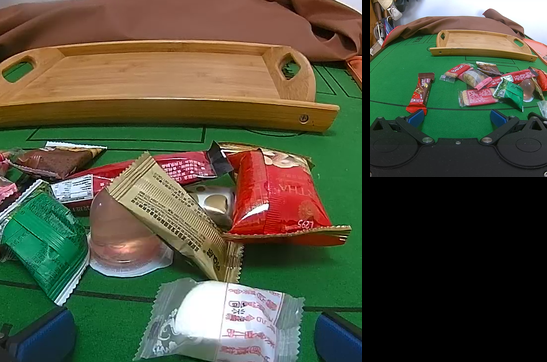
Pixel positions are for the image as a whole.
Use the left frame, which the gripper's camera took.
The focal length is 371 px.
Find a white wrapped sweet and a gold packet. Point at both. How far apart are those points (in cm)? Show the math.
White wrapped sweet: at (224, 324), depth ~ 13.7 cm
Gold packet: at (179, 215), depth ~ 17.7 cm
Gap across the image ~ 4.6 cm
Depth gap = 17.7 - 13.7 = 4.0 cm
Total distance = sqrt(gap across the image**2 + depth gap**2) = sqrt(4.6**2 + 4.0**2) = 6.1 cm
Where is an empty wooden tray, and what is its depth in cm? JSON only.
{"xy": [149, 79], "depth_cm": 39.1}
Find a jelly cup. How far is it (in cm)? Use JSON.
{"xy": [122, 240], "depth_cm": 17.8}
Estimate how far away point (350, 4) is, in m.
0.86
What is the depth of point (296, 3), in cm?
59.7
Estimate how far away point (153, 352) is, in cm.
13.5
